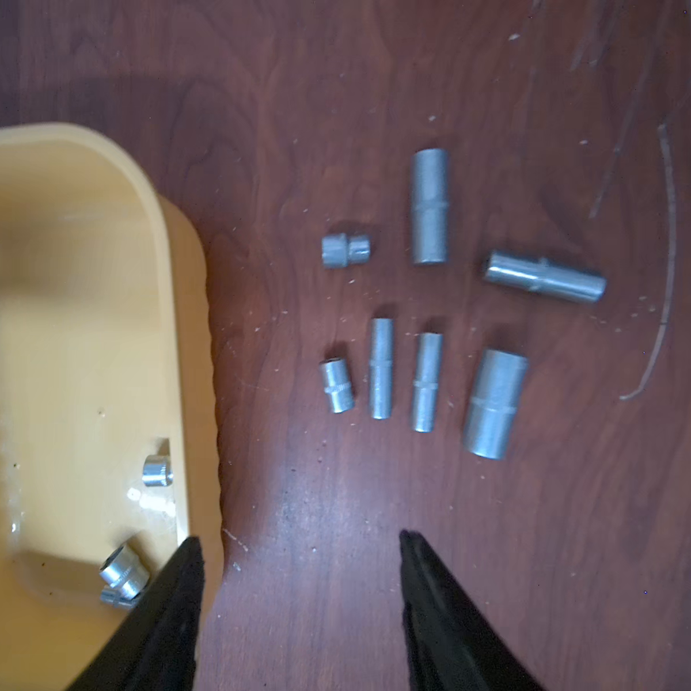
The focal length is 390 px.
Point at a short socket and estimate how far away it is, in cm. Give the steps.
Position in the image: (503, 368)
Opposite edges: (480, 456), (506, 352)
Apparent size = √((506 − 480)² + (456 − 352)²) = 107 px
Actual size ≈ 4.6 cm
Distance from the camera = focal length × actual size / apparent size = 390 × 4.6 / 107 = 16.8 cm
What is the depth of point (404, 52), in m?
0.18
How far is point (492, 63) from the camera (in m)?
0.18
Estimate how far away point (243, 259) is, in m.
0.21
